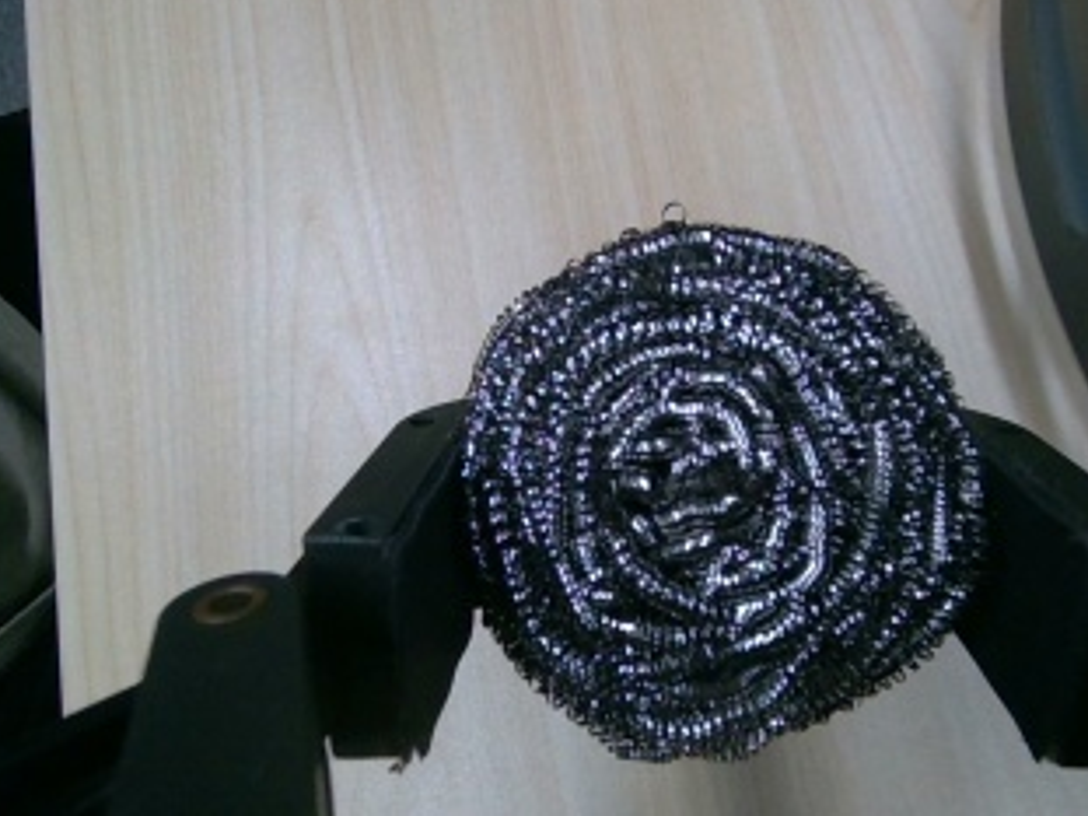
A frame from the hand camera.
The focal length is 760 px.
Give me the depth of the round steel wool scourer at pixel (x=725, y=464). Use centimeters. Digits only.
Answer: 6.5
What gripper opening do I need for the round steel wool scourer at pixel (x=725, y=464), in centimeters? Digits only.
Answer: 4.8
